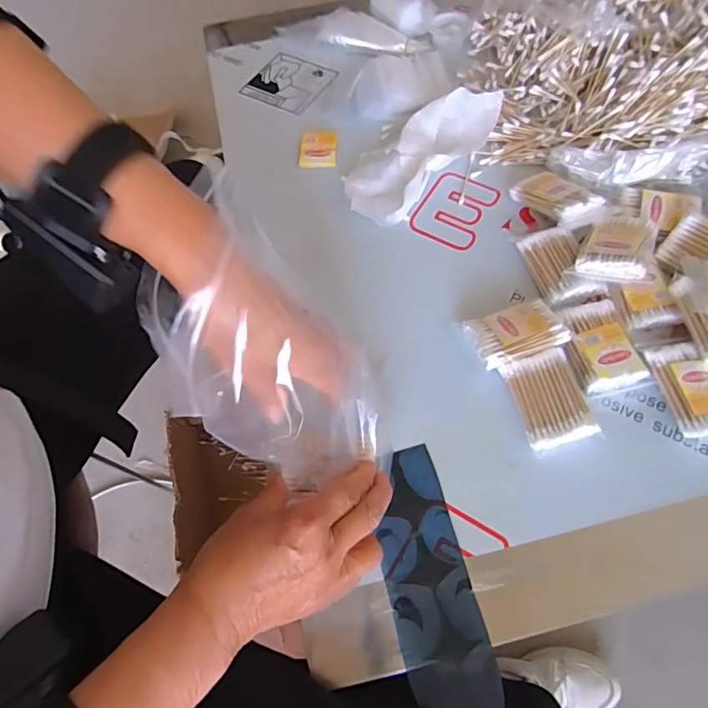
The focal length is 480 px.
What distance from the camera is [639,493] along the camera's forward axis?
1.205ft

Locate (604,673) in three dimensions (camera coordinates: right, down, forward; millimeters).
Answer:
(341, 436, 656)

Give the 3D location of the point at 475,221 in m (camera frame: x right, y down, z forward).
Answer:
(0.124, -0.135, 0.489)

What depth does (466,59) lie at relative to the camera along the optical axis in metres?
0.576

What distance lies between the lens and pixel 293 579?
0.290 meters

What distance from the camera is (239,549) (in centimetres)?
28.7

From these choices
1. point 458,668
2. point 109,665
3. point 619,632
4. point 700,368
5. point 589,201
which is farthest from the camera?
point 619,632

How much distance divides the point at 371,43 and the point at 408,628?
63.5cm

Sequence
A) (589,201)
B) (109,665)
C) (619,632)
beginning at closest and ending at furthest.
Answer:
(109,665)
(589,201)
(619,632)

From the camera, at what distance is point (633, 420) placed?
0.393m

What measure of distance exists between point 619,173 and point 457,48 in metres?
0.271

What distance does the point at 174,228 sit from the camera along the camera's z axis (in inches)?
9.43

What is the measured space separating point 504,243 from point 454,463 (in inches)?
8.74

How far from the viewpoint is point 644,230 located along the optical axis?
0.424 metres

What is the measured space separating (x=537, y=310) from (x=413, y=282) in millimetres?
117

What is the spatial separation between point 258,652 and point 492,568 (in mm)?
173

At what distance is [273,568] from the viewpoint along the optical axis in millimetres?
283

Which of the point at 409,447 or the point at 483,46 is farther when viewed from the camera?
the point at 483,46

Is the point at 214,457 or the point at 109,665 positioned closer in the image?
the point at 109,665

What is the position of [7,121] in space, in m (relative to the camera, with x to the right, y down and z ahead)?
(-0.158, -0.106, 0.219)

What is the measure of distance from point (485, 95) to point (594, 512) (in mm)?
411

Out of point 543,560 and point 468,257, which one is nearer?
point 543,560

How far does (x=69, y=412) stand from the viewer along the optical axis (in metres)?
0.385
